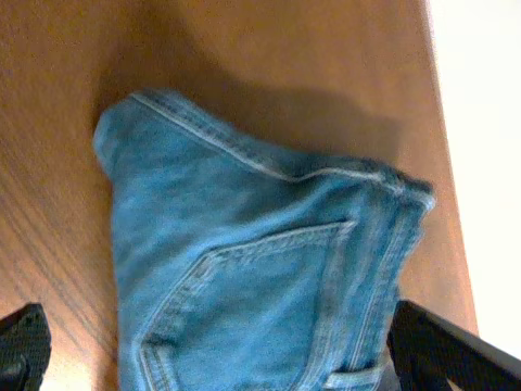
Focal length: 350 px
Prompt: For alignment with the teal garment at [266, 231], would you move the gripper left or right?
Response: Right, as far as I can tell.

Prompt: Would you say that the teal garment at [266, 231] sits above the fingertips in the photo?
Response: Yes.

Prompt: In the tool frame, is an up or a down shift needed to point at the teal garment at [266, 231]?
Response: It's down.

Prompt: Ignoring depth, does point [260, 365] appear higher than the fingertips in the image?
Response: No.

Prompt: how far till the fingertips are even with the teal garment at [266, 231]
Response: Close to 112 millimetres.

